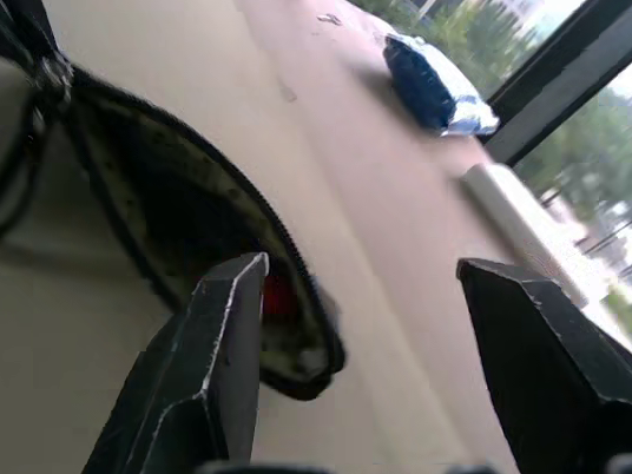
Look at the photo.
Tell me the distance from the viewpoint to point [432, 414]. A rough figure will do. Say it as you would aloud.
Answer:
Twenty-four centimetres.
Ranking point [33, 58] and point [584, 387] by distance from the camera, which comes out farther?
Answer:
Point [33, 58].
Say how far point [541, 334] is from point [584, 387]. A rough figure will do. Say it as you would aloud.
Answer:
One centimetre.
